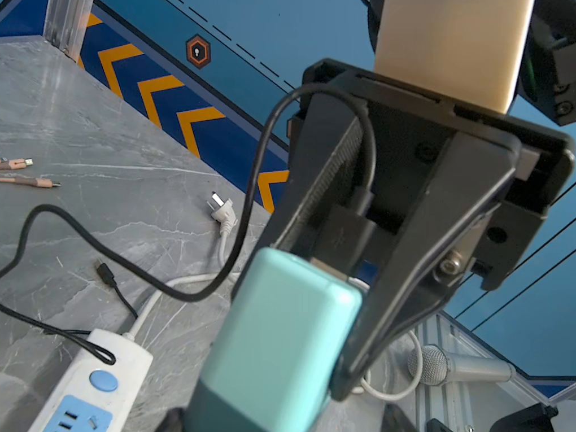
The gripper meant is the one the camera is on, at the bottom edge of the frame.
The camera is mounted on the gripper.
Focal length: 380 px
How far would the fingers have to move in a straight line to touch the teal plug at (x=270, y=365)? 0.022 m
